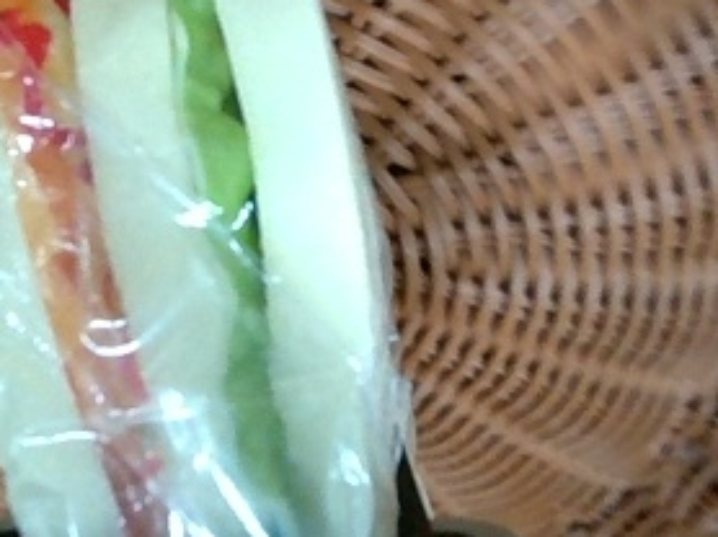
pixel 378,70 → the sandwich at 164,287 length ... 0.069 m.
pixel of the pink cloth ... No pink cloth visible.
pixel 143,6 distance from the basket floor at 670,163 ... 0.104 m.
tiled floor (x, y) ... Not found.
